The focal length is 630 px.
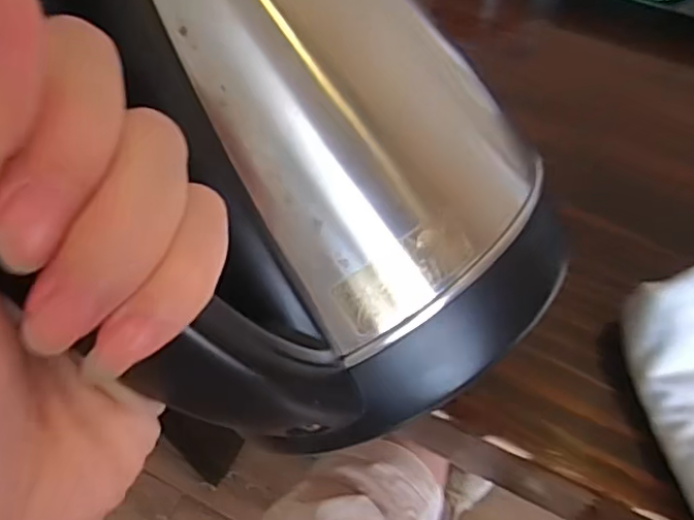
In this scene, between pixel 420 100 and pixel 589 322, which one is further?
pixel 589 322

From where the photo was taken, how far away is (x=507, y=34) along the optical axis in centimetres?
60.7

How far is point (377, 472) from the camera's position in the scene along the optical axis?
1.803 feet

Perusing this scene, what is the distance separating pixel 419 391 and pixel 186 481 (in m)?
0.926

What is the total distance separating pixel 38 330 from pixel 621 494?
0.285 meters

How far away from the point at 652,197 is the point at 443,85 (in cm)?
26.8

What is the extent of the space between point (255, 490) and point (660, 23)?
860 millimetres

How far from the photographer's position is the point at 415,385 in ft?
0.590

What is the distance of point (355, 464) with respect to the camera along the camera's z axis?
55.5cm

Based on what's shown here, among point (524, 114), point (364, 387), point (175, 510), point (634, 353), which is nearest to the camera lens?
point (364, 387)

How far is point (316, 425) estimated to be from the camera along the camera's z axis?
173mm

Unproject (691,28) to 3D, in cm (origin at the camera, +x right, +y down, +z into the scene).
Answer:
(25.9, -17.5, 48.9)

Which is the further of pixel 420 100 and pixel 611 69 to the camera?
pixel 611 69

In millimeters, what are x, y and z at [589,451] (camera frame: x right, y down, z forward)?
(116, 93, 311)

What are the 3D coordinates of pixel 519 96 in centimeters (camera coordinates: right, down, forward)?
(16.3, -15.6, 61.0)

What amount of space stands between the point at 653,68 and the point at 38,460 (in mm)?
533

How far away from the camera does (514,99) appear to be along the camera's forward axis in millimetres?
614

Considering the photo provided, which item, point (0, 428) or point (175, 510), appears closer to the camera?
point (0, 428)

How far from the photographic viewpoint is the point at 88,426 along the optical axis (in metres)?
0.132

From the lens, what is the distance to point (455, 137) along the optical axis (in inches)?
7.78

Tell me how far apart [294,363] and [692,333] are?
0.732 ft

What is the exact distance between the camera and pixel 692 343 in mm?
307

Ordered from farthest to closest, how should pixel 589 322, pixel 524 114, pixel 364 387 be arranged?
pixel 524 114 → pixel 589 322 → pixel 364 387
